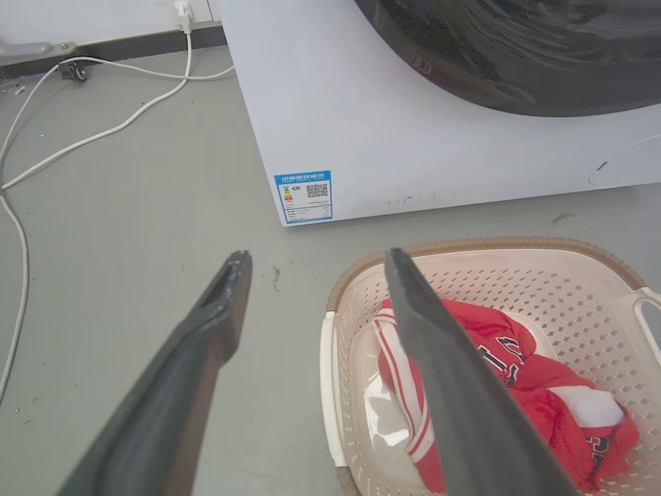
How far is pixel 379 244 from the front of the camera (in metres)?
0.528

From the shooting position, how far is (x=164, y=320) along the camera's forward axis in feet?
1.616

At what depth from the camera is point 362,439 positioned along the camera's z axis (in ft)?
1.231

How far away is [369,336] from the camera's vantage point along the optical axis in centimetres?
42.2

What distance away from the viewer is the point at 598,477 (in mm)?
295

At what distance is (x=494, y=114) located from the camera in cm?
35.4
